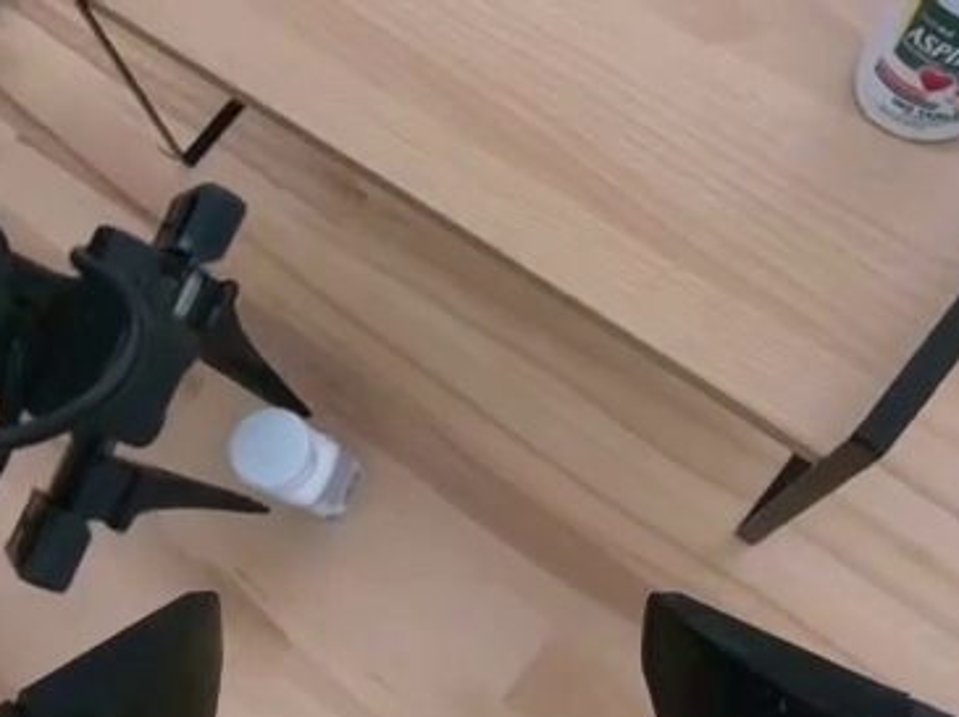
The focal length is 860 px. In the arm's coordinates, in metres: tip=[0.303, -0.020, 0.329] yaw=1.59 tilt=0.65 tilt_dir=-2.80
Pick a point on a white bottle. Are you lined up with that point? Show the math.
White bottle: at (955, 51)
Going straight down, the gripper lands at: (542, 682)
Error right in the picture ≈ 0.145 m
Error up in the picture ≈ 0.188 m
Picture right, in the arm's axes = (cos(yaw), sin(yaw)) = (cos(1.59), sin(1.59)) = (-0.019, 1.000)
Picture up, in the arm's axes = (-sin(yaw), cos(yaw)) = (-1.000, -0.019)
Move = error right × picture right + error up × picture up = 0.145 × (-0.019, 1.000) + 0.188 × (-1.000, -0.019) = (-0.191, 0.141) m
Target = tip + move = (0.303, -0.020) + (-0.191, 0.141) = (0.112, 0.121) m
Length of the move = √((-0.191)² + 0.141²) = 0.237 m
Lined up (within 0.02 m)? 0.237 ≥ 0.02, so no
